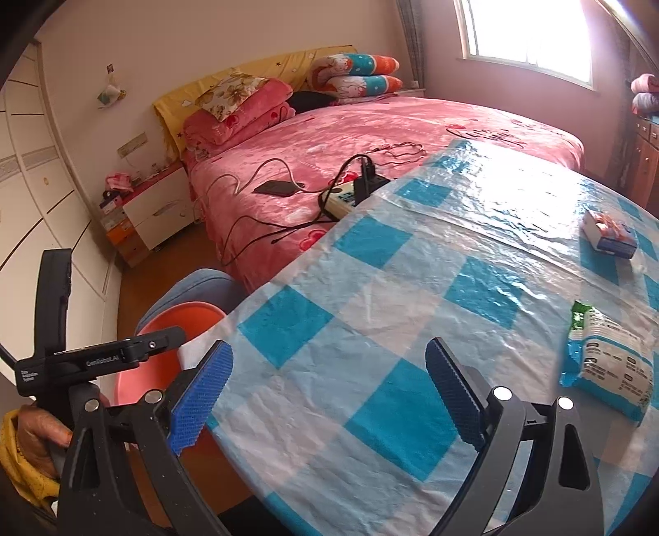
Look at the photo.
I'd like the distance from the camera to the bed at (x=330, y=136). Give it in mm. Roughly is fine. Spell it out.

nine hundred thirty-nine millimetres

Quick one: depth of point (x=260, y=419) in mm? Roughly is fine. Spell it out.

one hundred thirty-three millimetres

Distance between the bed at (x=330, y=136) and the table at (x=370, y=330) please
Give it in mm. Roughly is fine. Spell it out.

nine hundred seventy-seven millimetres

